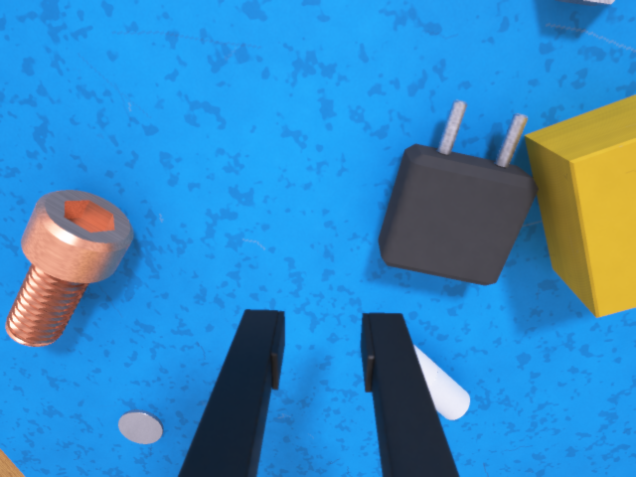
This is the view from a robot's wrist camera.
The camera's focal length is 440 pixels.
(1) Which one is farther, camera-wise: the point at <41, 302> or the block seen at <590, 203>?
A. the block seen at <590, 203>
B. the point at <41, 302>
Solution: B
(2) What's the distance to the point at <439, 203> from the camera position?
A. 0.13 m
B. 0.06 m
Solution: A
(3) Does the camera see the charger seen at <456, 208> from a shorter distance than the coin seen at <140, 426>?
A. Yes
B. No
Solution: A
(4) Let me know the depth of the bolt seen at <65, 260>.
A. 0.07 m
B. 0.14 m
Solution: B
